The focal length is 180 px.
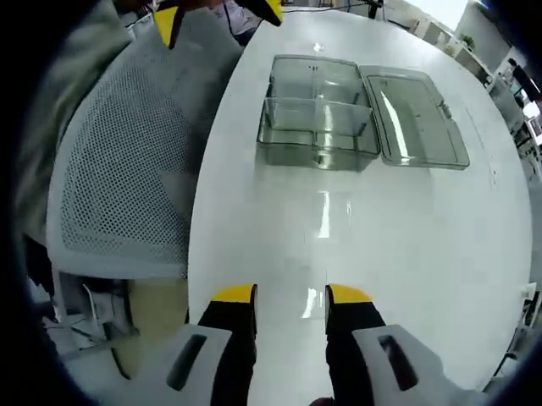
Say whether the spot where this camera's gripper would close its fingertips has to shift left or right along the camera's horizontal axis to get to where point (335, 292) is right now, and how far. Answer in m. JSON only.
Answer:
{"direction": "right", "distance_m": 0.018}

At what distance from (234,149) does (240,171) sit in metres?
0.03

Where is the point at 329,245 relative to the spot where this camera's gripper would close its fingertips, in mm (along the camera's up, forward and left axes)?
(14, 47, -33)

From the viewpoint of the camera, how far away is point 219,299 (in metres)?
0.08

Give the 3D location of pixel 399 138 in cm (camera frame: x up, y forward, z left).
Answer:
(7.3, 15.5, -12.3)

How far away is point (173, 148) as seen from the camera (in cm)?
18.9

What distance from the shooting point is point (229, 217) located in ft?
0.60

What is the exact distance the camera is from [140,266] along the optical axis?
0.405 ft

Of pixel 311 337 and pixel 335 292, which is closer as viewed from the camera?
pixel 335 292

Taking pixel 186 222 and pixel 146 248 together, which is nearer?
pixel 146 248

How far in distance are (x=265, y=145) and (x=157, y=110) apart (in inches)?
6.49

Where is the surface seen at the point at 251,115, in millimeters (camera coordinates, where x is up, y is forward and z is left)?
(120, 214, 44)

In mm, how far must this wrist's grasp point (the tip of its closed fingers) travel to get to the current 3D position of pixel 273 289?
53

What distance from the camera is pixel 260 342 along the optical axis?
0.15m

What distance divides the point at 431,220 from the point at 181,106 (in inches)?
14.81

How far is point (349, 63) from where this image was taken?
0.18 m

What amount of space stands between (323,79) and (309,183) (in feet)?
0.57

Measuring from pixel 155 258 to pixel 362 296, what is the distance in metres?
0.19

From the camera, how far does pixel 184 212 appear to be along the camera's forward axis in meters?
0.19

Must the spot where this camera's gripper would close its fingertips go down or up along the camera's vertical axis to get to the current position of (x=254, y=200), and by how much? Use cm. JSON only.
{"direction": "up", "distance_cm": 6.0}

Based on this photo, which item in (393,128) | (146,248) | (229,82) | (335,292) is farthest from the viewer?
(229,82)

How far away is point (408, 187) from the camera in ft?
0.61

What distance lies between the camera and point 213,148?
0.20m

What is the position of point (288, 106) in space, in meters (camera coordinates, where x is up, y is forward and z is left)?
(0.103, 0.165, -0.003)

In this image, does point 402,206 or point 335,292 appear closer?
point 335,292

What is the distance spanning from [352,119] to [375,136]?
3.6cm

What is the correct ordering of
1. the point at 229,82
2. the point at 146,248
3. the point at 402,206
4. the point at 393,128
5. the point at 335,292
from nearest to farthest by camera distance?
the point at 335,292
the point at 146,248
the point at 393,128
the point at 402,206
the point at 229,82
